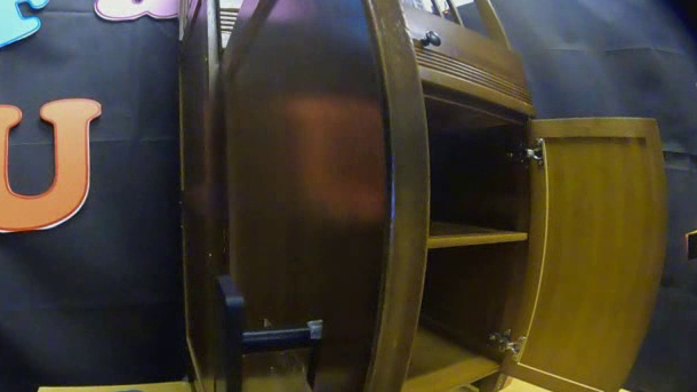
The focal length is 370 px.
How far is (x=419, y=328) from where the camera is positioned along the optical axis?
78.5 centimetres

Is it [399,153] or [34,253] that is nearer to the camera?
[399,153]

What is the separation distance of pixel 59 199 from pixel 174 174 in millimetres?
227

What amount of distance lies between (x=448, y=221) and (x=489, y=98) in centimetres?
33.6

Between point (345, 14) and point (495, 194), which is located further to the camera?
point (495, 194)

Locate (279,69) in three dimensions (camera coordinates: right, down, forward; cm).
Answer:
(-3.8, -9.4, 22.3)

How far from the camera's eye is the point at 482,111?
50.9 cm

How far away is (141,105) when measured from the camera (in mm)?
611

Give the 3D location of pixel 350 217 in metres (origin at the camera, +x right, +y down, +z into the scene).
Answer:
(0.001, 0.011, 0.166)

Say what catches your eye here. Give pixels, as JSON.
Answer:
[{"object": "handle", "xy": [230, 384]}]

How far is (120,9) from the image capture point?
590 mm

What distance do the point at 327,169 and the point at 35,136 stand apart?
0.63 metres

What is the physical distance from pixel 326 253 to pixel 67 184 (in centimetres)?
58.2

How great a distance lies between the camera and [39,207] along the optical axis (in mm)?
472

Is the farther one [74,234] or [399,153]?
[74,234]

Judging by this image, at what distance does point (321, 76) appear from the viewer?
18.0cm

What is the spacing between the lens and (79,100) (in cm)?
53.6

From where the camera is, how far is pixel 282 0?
206mm
